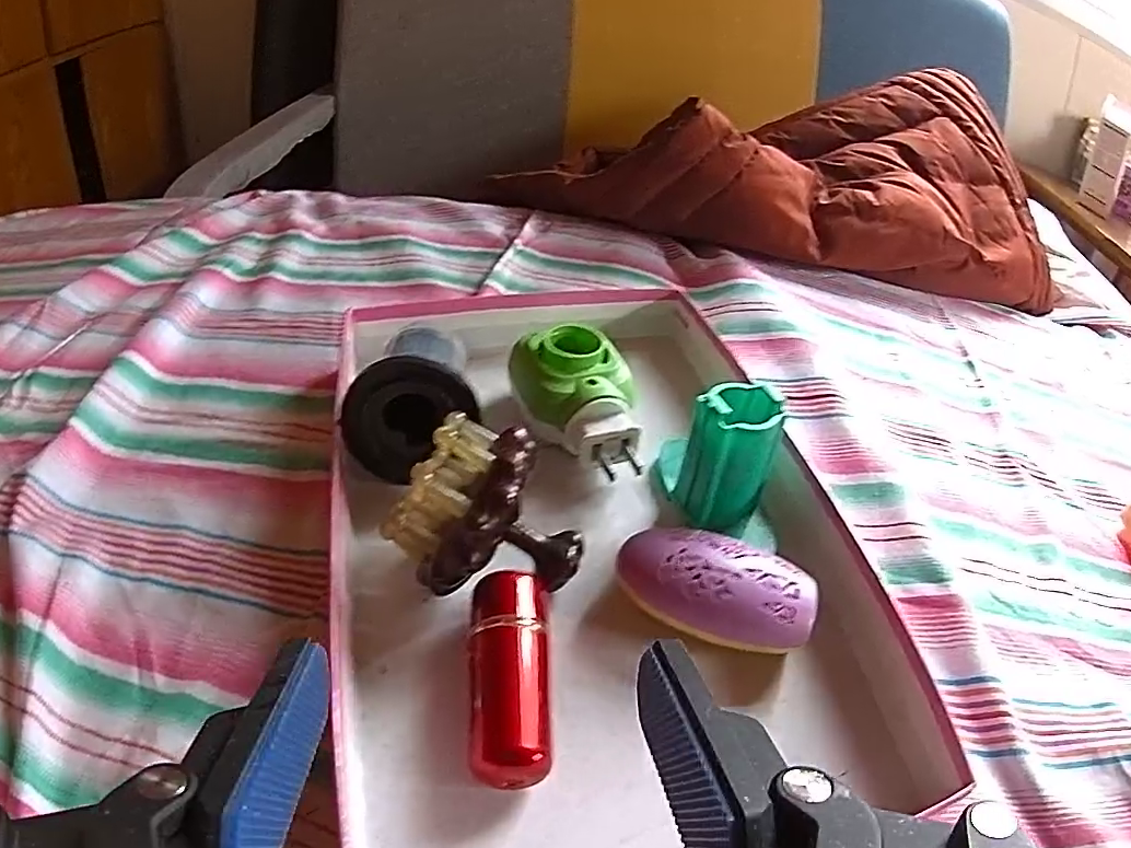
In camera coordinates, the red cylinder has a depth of twenty-one centimetres.
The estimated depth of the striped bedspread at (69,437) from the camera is thirty centimetres.
